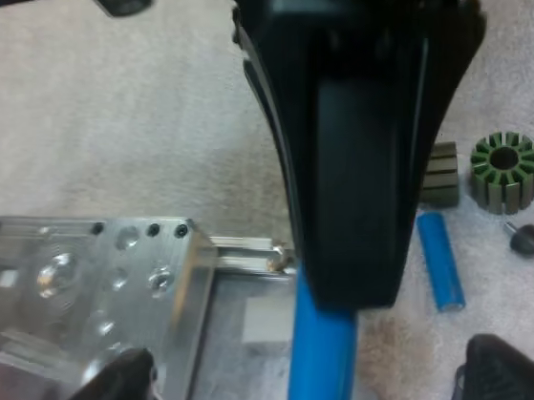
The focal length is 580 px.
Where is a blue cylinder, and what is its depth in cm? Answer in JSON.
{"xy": [448, 292], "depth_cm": 36.3}
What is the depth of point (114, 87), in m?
0.568
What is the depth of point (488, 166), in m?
0.366
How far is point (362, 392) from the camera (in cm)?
33.7
